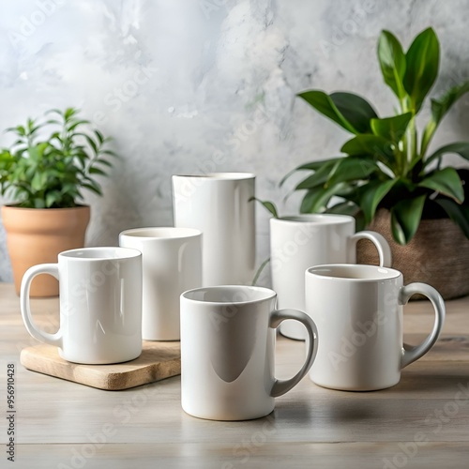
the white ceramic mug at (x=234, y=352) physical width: 10.8 cm
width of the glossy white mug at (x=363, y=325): 10.8 cm
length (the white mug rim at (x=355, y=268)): 8.6 cm
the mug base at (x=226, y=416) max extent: 7.1 cm
